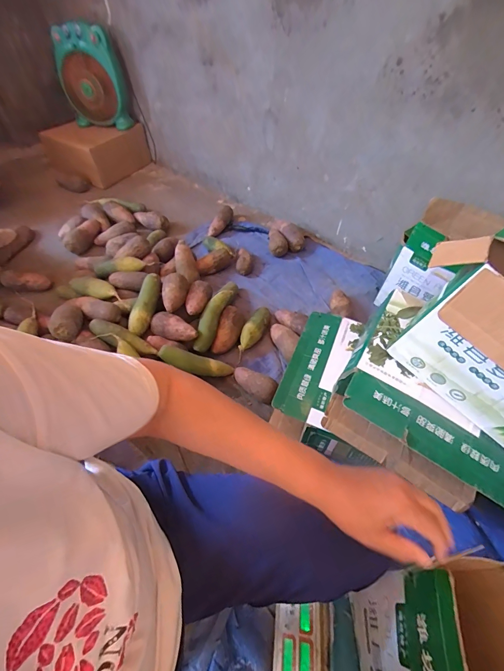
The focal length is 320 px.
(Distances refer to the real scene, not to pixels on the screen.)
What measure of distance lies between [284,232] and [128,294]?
2.150ft

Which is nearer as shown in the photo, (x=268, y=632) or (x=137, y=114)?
(x=268, y=632)

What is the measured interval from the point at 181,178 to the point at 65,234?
570mm

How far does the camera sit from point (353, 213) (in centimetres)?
118.5

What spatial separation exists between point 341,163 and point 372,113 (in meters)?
0.171

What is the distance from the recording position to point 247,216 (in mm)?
1436

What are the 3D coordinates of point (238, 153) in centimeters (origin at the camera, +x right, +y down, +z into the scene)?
(-5.2, -71.1, 125.7)

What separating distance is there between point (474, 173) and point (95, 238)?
120.4 centimetres

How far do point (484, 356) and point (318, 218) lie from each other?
94.3 centimetres

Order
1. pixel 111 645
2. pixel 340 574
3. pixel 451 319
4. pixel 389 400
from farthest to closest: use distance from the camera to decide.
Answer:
pixel 389 400 → pixel 451 319 → pixel 340 574 → pixel 111 645

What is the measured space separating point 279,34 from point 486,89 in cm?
60.0

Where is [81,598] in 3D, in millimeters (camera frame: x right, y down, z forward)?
(-114, 176, 215)

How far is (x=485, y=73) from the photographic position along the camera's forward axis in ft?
2.441

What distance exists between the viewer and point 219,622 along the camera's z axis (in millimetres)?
614

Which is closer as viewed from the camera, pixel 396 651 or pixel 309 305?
pixel 396 651

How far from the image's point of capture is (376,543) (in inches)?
12.10

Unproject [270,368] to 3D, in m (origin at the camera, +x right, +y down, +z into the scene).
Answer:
(0.057, 0.100, 0.966)

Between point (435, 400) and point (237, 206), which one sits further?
point (237, 206)

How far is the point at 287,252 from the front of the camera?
4.085 feet

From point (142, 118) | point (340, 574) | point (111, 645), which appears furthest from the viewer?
point (142, 118)

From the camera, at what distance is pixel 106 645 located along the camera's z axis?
0.226 meters

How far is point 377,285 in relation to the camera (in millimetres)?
1165

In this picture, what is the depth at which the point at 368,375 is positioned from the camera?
63.3cm
